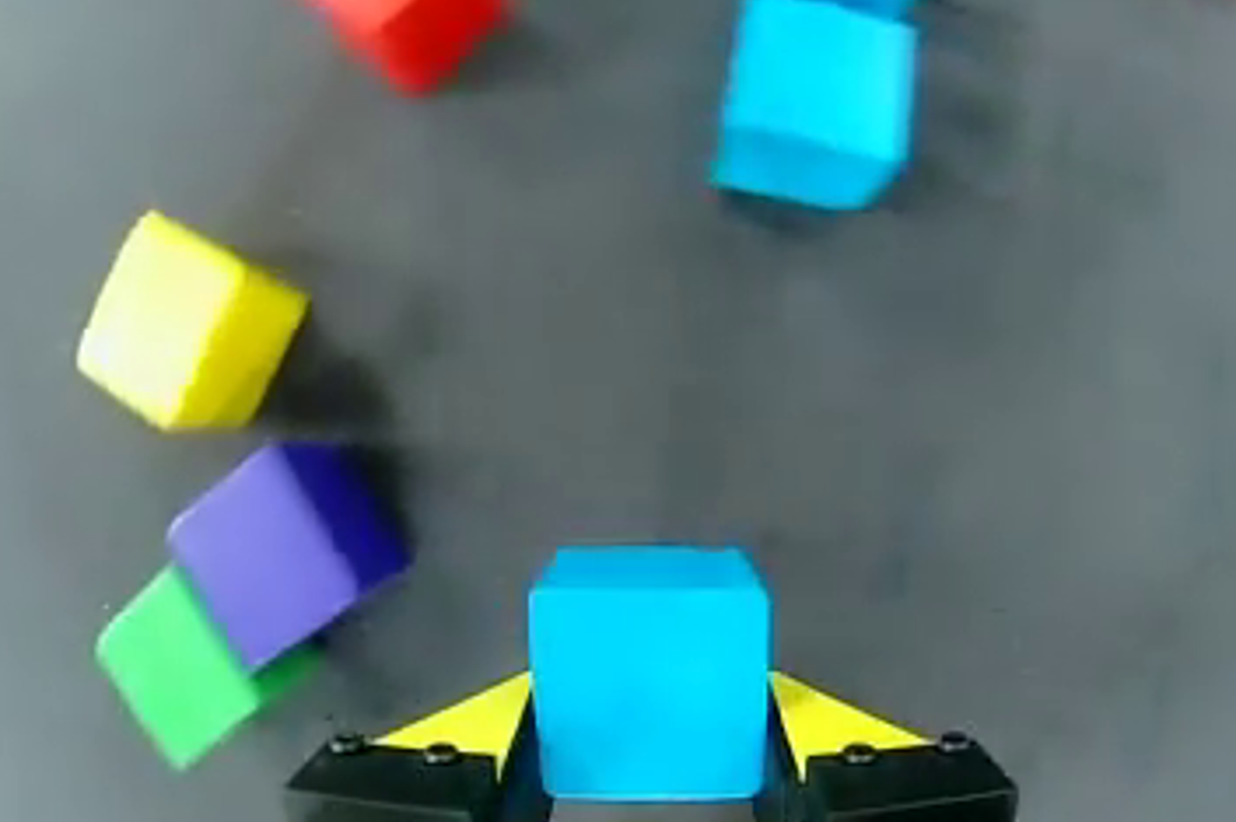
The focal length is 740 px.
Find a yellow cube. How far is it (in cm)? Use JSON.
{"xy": [190, 327], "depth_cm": 11.1}
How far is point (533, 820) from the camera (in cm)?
8.5
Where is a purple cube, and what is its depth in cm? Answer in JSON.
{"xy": [285, 543], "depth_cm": 11.0}
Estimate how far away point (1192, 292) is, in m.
0.152
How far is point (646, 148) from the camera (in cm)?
14.7
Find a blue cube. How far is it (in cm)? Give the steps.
Location: (649, 634)
Opposite edges: (533, 673), (768, 673)
Span in pixels = 768 − 533 = 235 px
Physical span ≈ 2.9 cm
Depth = focal length × physical span ÷ span in pixels = 740 × 2.9 ÷ 235 = 9.1 cm
